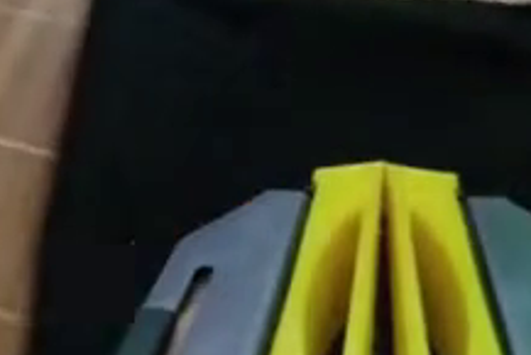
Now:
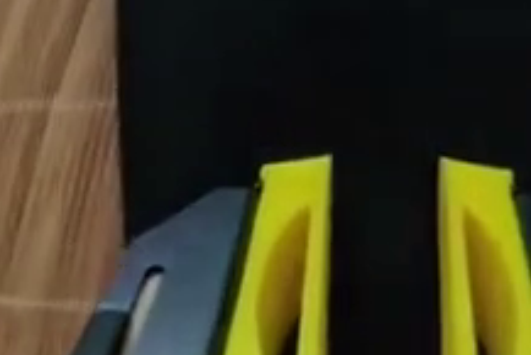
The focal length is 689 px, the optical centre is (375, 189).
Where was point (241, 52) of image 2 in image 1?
[122, 133]
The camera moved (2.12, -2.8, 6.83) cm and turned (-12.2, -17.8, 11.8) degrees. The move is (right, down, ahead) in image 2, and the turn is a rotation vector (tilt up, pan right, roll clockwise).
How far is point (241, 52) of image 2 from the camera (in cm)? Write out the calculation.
In image 1: (122, 133)
Lens distortion: too large to triangulate
Depth by eye ≈ 25.6 cm
